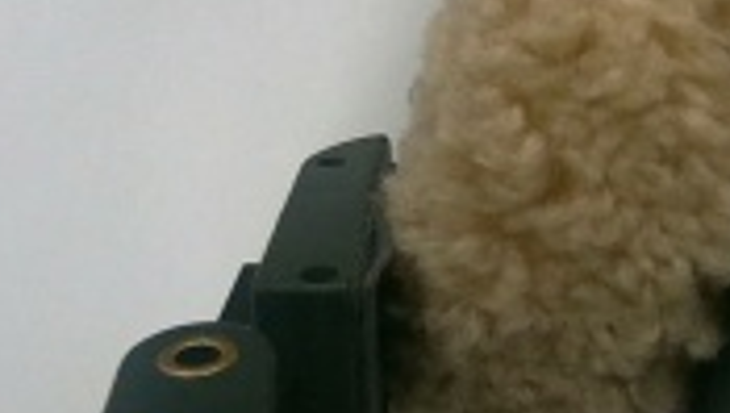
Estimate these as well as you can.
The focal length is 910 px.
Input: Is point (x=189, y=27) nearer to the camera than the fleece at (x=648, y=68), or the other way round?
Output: The fleece at (x=648, y=68).
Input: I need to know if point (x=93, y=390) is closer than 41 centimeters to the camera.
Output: Yep.
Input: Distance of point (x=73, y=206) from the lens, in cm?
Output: 20.3 centimeters.
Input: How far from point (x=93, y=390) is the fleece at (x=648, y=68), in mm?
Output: 125 millimeters.
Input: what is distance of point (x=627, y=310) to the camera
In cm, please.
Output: 8.7 centimeters.
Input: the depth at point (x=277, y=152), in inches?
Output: 8.1 inches.
